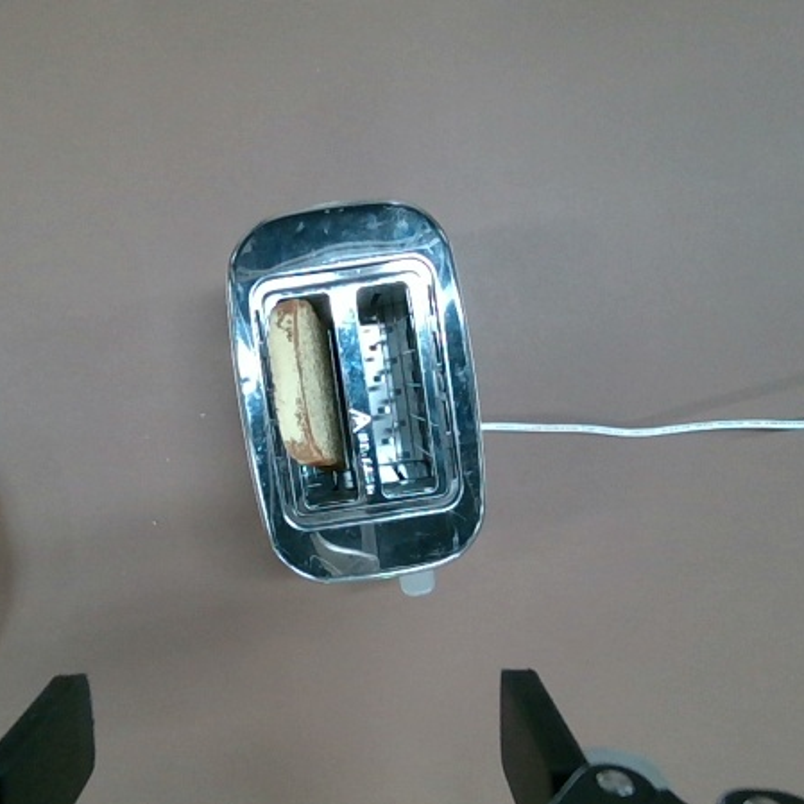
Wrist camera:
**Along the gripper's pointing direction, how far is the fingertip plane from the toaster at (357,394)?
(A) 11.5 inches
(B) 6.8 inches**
(A) 11.5 inches

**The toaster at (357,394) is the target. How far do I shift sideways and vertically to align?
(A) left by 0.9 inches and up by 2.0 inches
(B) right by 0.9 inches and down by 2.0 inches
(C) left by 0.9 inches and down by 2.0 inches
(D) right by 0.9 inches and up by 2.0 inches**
(D) right by 0.9 inches and up by 2.0 inches

